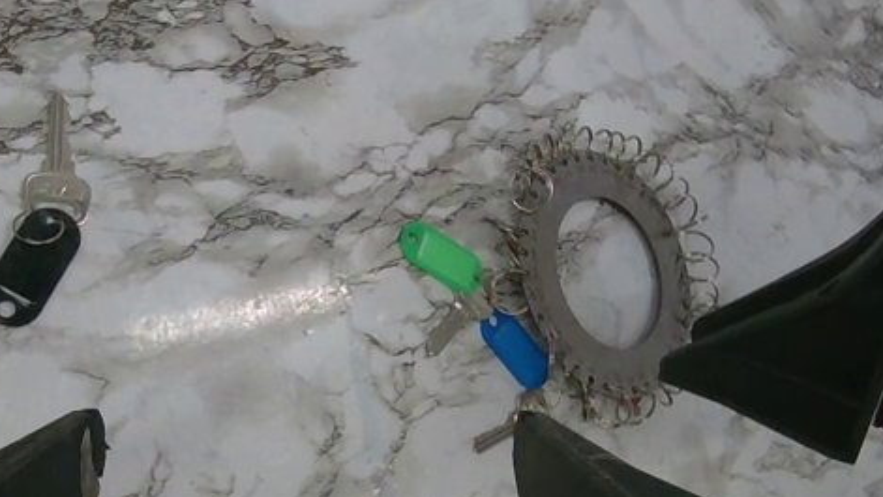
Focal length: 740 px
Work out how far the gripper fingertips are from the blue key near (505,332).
24.0 cm.

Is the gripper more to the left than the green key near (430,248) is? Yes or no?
Yes.

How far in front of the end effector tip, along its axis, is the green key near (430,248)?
18.1 cm.

